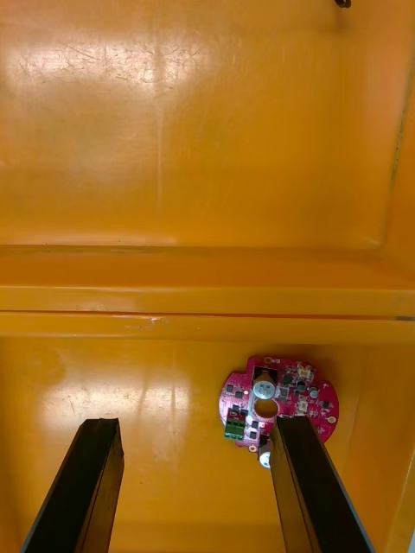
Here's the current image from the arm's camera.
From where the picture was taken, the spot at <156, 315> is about eighteen centimetres away.
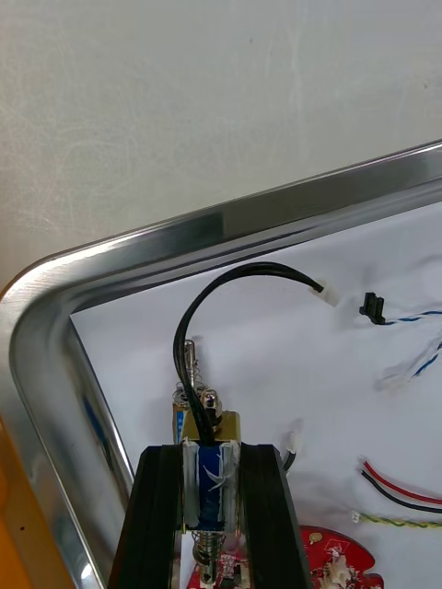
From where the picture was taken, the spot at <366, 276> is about sixteen centimetres away.
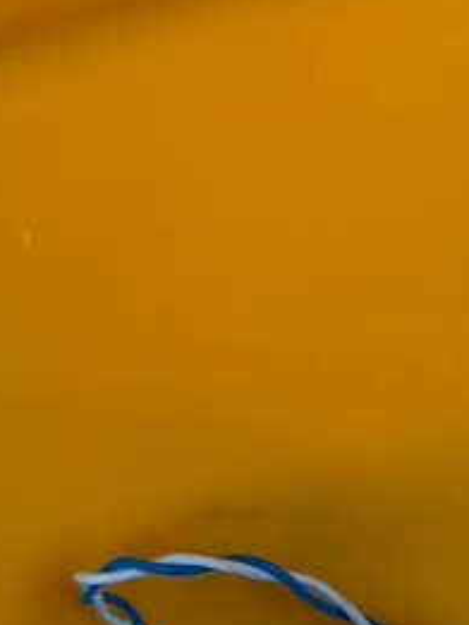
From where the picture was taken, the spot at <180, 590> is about twelve centimetres away.
